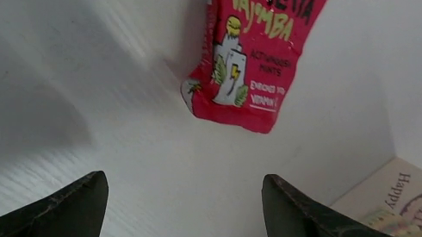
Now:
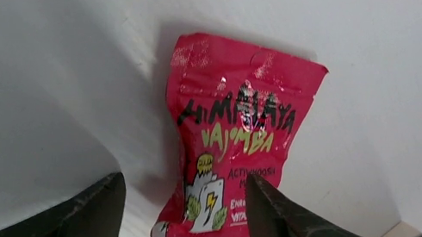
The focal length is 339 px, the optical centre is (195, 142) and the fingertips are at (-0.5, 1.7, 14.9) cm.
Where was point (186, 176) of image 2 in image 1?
[216, 35]
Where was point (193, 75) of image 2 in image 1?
out of view
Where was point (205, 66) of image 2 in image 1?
out of view
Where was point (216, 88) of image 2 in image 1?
out of view
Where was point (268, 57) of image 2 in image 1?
out of view
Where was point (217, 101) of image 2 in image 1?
out of view
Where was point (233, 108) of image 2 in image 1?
out of view
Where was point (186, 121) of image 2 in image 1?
out of view
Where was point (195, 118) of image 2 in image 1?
out of view
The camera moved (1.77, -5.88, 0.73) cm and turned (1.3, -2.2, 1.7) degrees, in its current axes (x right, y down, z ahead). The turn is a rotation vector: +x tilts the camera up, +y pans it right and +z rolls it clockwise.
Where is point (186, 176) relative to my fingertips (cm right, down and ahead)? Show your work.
Match in image 1: (216, 35)
Lens distortion: small
Corrected for the turn = (216, 35) rotated by (-1.3, 2.2, -1.7) degrees = (226, 42)
Disparity in y = 42 - 176 = -134 px
Pixels from centre = 42 - 142 = -100 px
Depth = (focal length · move down - pixels from centre · move ahead) / disparity = (339 · (-5.88) - (-100) · 0.73) / (-134) = (-1993.32 - (-73)) / (-134) = -1920.32 / (-134) = 14.3 cm
Right of the camera = (x - centre x) · depth / focal length = (186 - 195) · 14.3 / 339 = -0.4 cm
Down from the camera = (y - centre y) · depth / focal length = (176 - 142) · 14.3 / 339 = 1.4 cm
From the fingertips = (right, down, depth) - fingertips = (-0.4, 1.4, 14.3) - (-0.5, 1.7, 14.9) = (0.1, -0.3, -0.6) cm
Between the fingers? yes
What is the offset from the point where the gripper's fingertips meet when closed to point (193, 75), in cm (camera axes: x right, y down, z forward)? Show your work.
Match in image 1: out of view, so can't triangulate
Depth by eye ≈ 13.6 cm
Right of the camera = (x - centre x) · depth / focal length = (193 - 195) · 13.6 / 339 = -0.1 cm
Down from the camera = (y - centre y) · depth / focal length = (75 - 142) · 13.6 / 339 = -2.7 cm
From the fingertips = (right, down, depth) - fingertips = (-0.1, -2.7, 13.6) - (-0.5, 1.7, 14.9) = (0.4, -4.4, -1.3) cm
Between the fingers? no
